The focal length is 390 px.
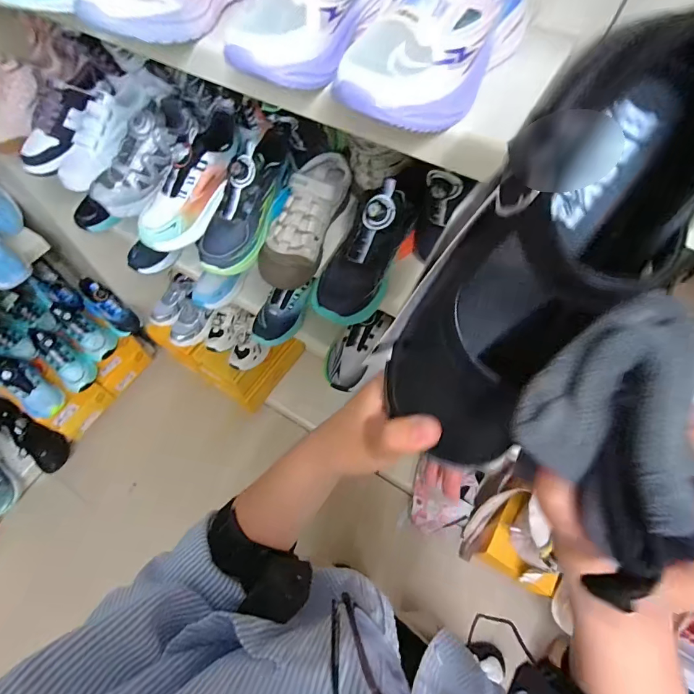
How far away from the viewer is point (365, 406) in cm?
24.3

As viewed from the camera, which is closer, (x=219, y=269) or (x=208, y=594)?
(x=208, y=594)

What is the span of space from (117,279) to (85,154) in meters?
0.63

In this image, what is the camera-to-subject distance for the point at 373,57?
0.30m

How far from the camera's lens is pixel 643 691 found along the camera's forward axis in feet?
0.71

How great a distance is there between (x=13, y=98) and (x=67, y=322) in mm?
658

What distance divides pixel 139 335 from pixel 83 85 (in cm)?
89.8

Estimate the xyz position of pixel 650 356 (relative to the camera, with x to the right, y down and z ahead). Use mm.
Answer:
(103, 4, 139)

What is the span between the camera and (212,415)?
184.4 cm

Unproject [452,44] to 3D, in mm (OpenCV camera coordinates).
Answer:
(82, -236, 311)

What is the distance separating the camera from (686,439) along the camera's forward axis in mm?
138

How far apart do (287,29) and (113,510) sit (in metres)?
1.86

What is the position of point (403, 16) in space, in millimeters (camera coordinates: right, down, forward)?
(42, -248, 298)

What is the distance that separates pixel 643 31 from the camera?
0.498 feet

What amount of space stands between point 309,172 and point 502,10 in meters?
0.32

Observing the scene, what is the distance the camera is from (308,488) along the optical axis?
10.92 inches

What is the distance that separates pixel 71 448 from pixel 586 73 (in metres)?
1.76

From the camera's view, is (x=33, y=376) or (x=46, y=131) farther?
(x=33, y=376)

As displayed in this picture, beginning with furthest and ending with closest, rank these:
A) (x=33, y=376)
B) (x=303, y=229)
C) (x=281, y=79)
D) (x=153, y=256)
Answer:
(x=33, y=376), (x=153, y=256), (x=303, y=229), (x=281, y=79)

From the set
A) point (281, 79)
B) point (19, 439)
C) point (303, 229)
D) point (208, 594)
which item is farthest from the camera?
point (19, 439)

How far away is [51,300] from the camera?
121.9 cm

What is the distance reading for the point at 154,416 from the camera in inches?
65.67
